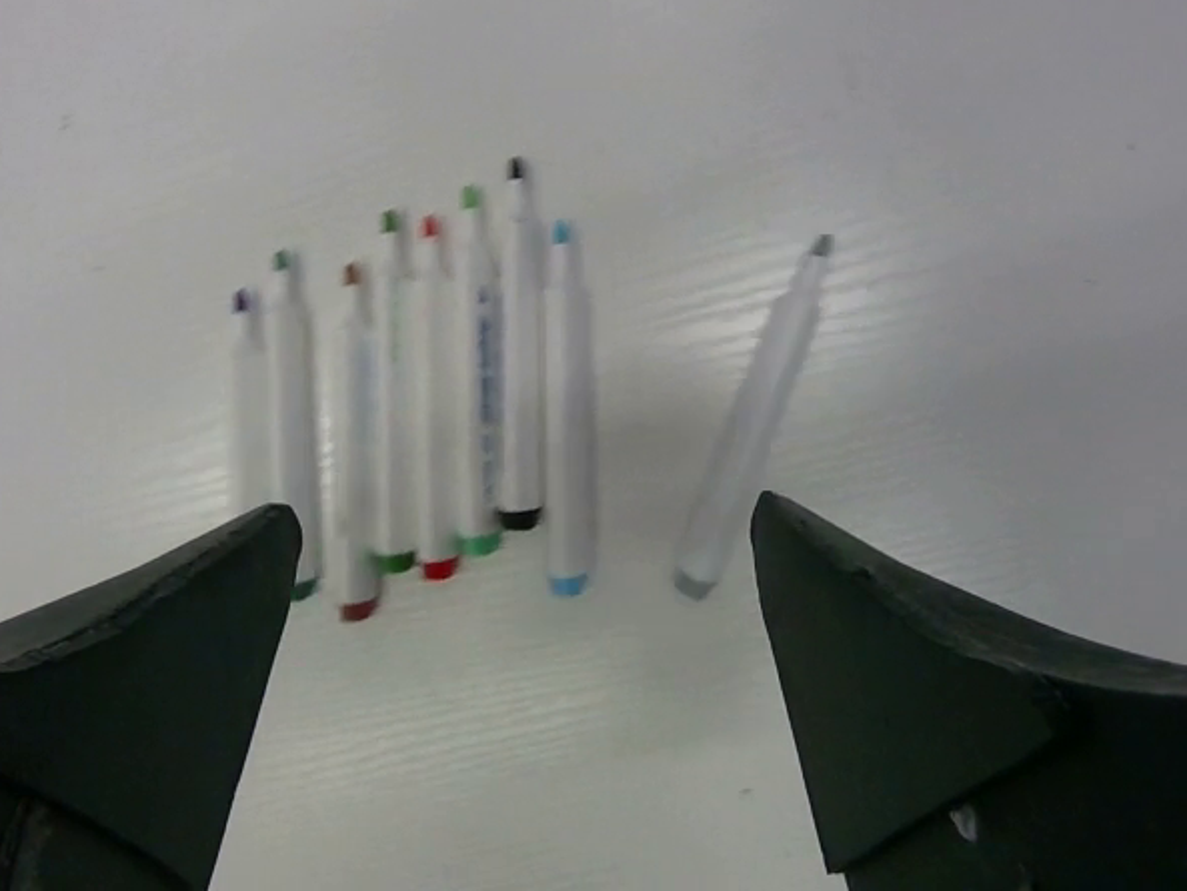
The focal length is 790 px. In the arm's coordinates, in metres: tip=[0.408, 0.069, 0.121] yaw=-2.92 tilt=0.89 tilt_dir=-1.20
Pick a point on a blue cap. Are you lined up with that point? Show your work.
Blue cap: pixel (561, 585)
Spot straight below the gripper: (587, 482)
Offset right in the image: about -0.009 m
Offset up in the image: about -0.032 m
Image right, in the arm's axes = (cos(yaw), sin(yaw)) = (cos(-2.92), sin(-2.92)) = (-0.976, -0.220)
Image up, in the arm's axes = (-sin(yaw), cos(yaw)) = (0.220, -0.976)
Move = offset right * image right + offset up * image up = -0.009 * (-0.976, -0.220) + (-0.032) * (0.220, -0.976) = (0.002, 0.033) m
Target = tip + move = (0.408, 0.069) + (0.002, 0.033) = (0.410, 0.102) m
Distance to move = sqrt(0.002^2 + 0.033^2) = 0.033 m
Lined up (within 0.02 m)? 0.033 >= 0.02, so no
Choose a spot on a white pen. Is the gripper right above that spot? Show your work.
White pen: pixel (731, 489)
Spot straight below the gripper: (587, 482)
Offset right in the image: about 0.042 m
Offset up in the image: about -0.002 m
Image right, in the arm's axes = (cos(yaw), sin(yaw)) = (cos(-2.92), sin(-2.92)) = (-0.976, -0.220)
Image up, in the arm's axes = (-sin(yaw), cos(yaw)) = (0.220, -0.976)
Move = offset right * image right + offset up * image up = 0.042 * (-0.976, -0.220) + (-0.002) * (0.220, -0.976) = (-0.041, -0.007) m
Target = tip + move = (0.408, 0.069) + (-0.041, -0.007) = (0.367, 0.062) m
Distance to move = sqrt((-0.041)^2 + (-0.007)^2) = 0.042 m
Lined up (within 0.02 m)? 0.042 >= 0.02, so no
